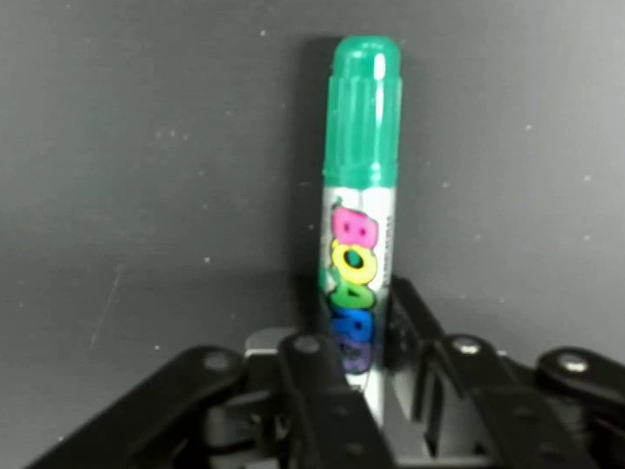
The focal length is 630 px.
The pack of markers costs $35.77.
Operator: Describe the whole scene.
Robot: A white marker with a green cap and colorful lettering lies on a dark gray surface dotted with small light specks. The black fingers of a gripper reach in from the bottom of the photo, around the marker's lower end.
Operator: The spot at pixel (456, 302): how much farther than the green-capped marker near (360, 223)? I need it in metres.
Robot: 0.028
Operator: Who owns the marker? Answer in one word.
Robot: Unknown
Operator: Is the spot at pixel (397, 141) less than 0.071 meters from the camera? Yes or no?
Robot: no
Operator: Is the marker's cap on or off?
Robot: The cap is on the marker.
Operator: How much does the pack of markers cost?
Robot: The pack of markers costs $35.77.
